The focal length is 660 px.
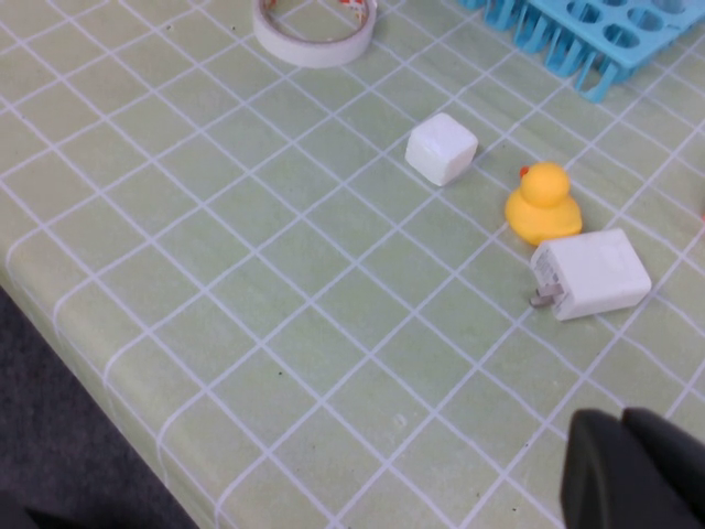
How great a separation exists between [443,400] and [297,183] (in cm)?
17.6

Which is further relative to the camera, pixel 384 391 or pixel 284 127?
pixel 284 127

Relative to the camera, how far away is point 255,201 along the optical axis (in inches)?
17.37

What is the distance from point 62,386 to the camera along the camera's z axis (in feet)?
3.782

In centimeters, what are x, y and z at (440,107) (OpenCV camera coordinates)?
(7.3, -12.5, 50.7)

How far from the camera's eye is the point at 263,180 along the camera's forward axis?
17.78 inches

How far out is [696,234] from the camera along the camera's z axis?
1.524 feet

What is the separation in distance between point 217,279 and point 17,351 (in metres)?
0.924

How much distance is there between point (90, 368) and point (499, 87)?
0.362 m

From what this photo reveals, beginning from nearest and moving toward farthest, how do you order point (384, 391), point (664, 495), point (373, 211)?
point (664, 495) → point (384, 391) → point (373, 211)

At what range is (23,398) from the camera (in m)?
1.136

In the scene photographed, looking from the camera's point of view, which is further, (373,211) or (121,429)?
(373,211)

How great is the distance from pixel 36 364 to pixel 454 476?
100.5 cm

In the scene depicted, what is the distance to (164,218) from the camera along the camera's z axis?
42.7cm

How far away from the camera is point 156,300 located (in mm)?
396

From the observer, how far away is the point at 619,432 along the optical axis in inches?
4.01

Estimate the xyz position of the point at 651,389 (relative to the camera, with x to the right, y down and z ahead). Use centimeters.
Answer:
(18.2, 7.0, 39.8)
